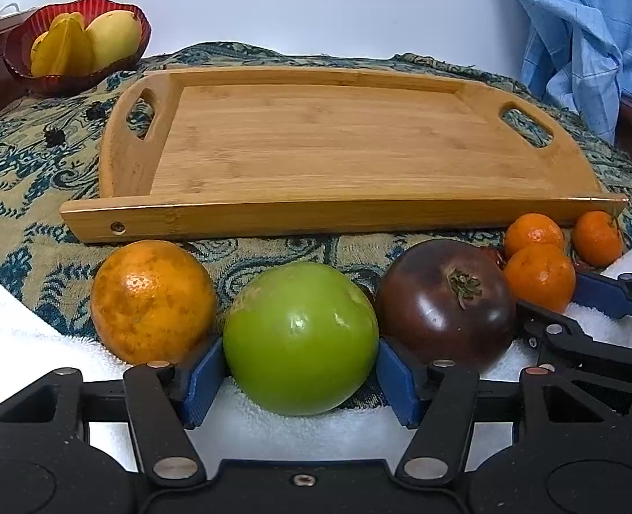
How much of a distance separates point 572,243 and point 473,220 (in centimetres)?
8.4

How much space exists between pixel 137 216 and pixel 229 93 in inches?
9.05

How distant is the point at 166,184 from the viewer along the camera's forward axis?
25.6cm

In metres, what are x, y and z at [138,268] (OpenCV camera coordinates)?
(-0.067, 0.005, 0.152)

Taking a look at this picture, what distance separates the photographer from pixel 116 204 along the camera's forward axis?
0.669 feet

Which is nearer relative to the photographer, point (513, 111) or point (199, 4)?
point (513, 111)

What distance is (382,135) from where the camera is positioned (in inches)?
13.20

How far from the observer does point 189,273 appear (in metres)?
0.162

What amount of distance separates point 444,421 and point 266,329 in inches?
2.72

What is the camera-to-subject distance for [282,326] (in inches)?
5.18

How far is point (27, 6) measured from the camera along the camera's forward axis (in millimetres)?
570

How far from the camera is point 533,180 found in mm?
305

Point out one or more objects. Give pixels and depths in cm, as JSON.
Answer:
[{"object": "wooden tray", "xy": [316, 137], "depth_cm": 32.1}, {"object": "green apple", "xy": [299, 339], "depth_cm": 13.0}]

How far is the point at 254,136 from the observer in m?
0.315

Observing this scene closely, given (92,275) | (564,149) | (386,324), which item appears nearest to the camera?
(386,324)

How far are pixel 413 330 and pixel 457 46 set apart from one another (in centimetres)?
81.3

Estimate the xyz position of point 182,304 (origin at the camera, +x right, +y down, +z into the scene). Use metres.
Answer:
(-0.050, 0.018, 0.155)

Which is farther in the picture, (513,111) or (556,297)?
(513,111)
